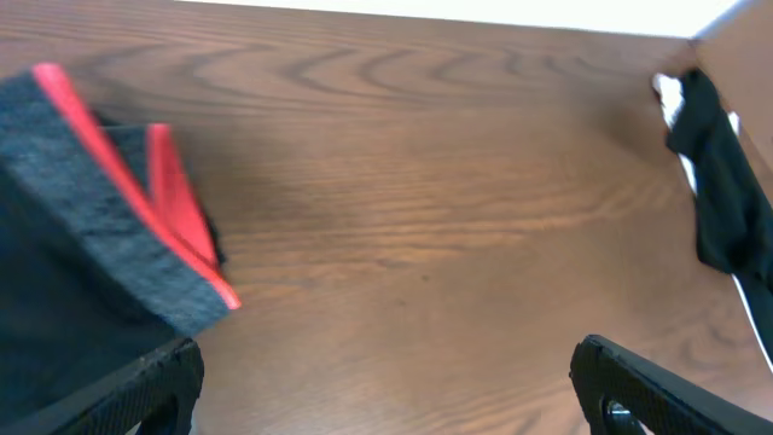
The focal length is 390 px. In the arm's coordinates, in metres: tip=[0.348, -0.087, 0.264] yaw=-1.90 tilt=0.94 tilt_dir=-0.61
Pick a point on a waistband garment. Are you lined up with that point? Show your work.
Waistband garment: at (109, 243)
Where the gripper would land, going straight down: (270, 386)
Error right in the image ≈ -0.115 m
Error up in the image ≈ 0.075 m
Image right, in the arm's axes = (cos(yaw), sin(yaw)) = (cos(-1.90), sin(-1.90)) = (-0.323, -0.946)
Image up, in the arm's axes = (-sin(yaw), cos(yaw)) = (0.946, -0.323)
Move = error right × image right + error up × image up = -0.115 × (-0.323, -0.946) + 0.075 × (0.946, -0.323) = (0.108, 0.085) m
Goal = tip + move = (0.348, -0.087) + (0.108, 0.085) = (0.456, -0.002) m
Distance to move = √(0.108² + 0.085²) = 0.137 m
Lined up (within 0.02 m)? 0.137 ≥ 0.02, so no
